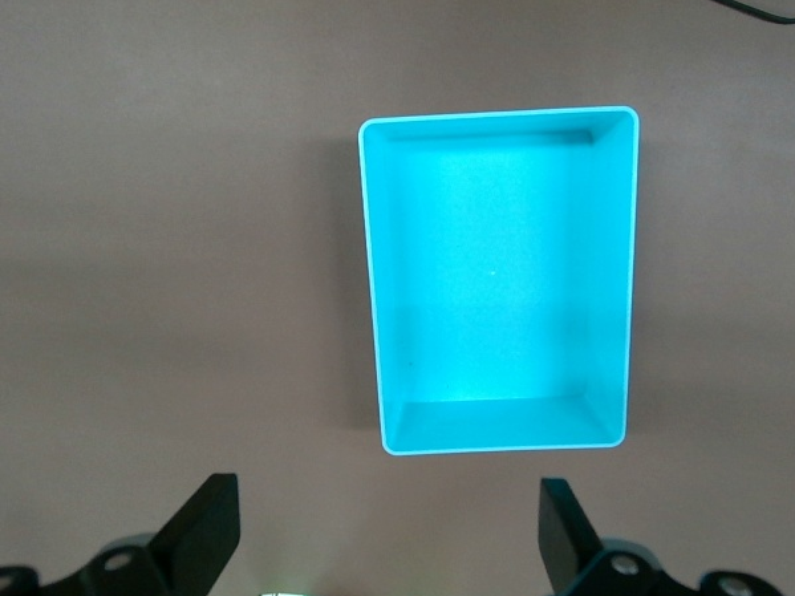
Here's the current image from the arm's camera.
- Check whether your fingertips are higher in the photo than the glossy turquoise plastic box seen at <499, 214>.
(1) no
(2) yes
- 1
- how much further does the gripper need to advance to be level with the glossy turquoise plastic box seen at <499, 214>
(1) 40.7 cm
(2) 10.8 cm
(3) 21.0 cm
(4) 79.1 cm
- 1
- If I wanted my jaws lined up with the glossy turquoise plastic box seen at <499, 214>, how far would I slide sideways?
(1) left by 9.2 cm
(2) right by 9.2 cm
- 2
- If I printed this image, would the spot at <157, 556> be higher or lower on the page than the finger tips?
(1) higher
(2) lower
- 2
